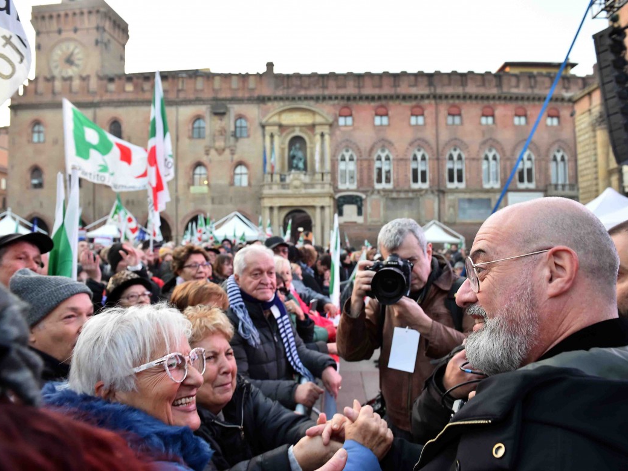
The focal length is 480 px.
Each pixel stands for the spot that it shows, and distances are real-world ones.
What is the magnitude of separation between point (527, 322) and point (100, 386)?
1.54 metres

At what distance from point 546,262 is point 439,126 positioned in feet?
108

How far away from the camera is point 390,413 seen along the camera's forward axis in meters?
3.19

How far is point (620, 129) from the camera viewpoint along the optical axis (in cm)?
1086

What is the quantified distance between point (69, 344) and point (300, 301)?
3.56 metres

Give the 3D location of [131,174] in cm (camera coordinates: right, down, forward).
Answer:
(-356, -119, 934)

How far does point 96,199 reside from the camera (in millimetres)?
31484

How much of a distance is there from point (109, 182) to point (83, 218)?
26645 mm

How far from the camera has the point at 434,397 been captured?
205 cm

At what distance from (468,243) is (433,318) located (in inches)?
1209

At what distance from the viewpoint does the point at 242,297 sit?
12.3 feet

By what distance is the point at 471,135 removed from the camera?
32.6m

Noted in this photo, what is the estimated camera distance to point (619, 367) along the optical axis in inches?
48.7

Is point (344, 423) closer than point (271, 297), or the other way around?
point (344, 423)

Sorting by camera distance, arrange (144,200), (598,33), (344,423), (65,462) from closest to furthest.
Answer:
(65,462)
(344,423)
(598,33)
(144,200)

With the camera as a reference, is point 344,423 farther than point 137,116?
No

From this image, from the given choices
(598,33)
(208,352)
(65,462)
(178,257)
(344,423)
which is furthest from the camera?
(598,33)

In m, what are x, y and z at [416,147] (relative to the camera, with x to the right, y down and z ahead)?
(6.86, -5.93, 32.44)

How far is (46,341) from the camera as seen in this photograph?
8.52 ft

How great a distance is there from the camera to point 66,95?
3250 cm

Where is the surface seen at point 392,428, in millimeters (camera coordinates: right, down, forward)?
(516, 1271, 3169)

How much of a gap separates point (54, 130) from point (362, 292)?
34822 millimetres

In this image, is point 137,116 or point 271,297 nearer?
point 271,297
